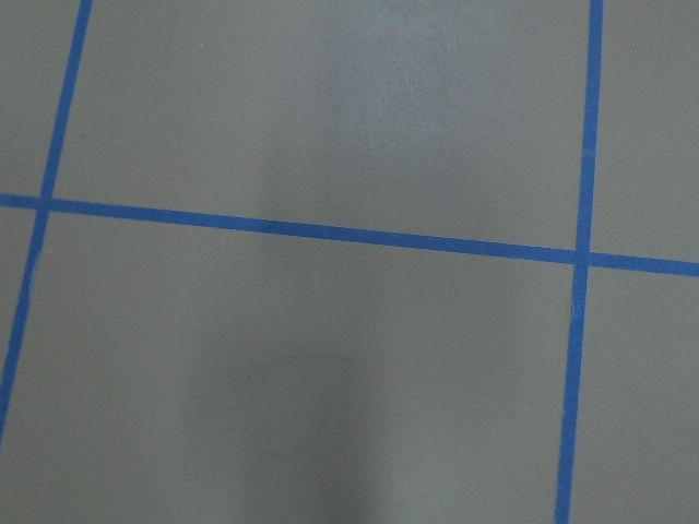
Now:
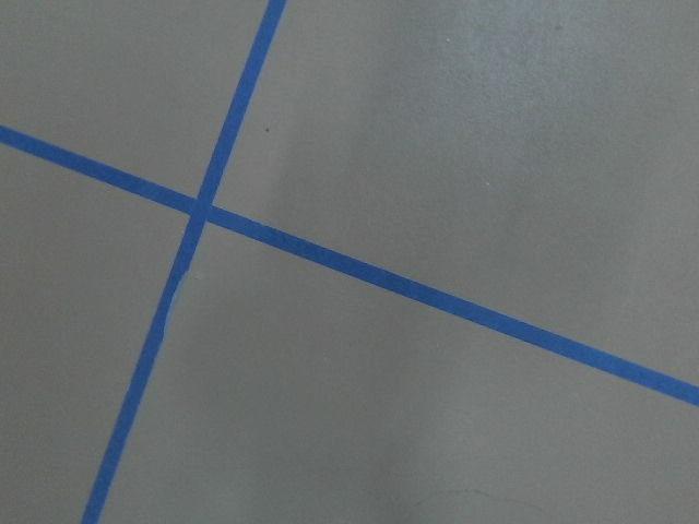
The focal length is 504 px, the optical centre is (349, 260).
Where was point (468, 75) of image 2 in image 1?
[209, 24]
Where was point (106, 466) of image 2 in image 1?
out of view
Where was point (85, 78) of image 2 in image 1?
out of view
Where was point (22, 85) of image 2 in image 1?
out of view
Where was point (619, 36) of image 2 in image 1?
out of view
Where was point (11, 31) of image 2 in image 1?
out of view
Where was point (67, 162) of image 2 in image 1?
out of view
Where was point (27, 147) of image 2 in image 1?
out of view
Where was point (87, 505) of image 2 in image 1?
out of view
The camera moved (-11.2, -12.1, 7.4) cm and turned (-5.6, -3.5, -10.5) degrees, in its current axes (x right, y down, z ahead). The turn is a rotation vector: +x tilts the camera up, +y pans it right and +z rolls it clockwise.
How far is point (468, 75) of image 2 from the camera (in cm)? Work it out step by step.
Match in image 1: (209, 24)
Lens distortion: small
Without the rotation = (209, 24) rotated by (5.6, 3.5, 10.5) degrees = (286, -56)
Parallax in x = 286 - 468 = -182 px
Pixels from centre = 286 - 349 = -63 px
Depth = (focal length * move right - pixels from centre * move ahead) / parallax = (504 * (-11.2) - (-63) * 7.4) / (-182) = (-5644.8 - (-466.2)) / (-182) = -5178.6 / (-182) = 28.5 cm
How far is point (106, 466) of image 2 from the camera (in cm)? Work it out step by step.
Match in image 1: out of view, so can't triangulate
Estimated depth ≈ 30.1 cm
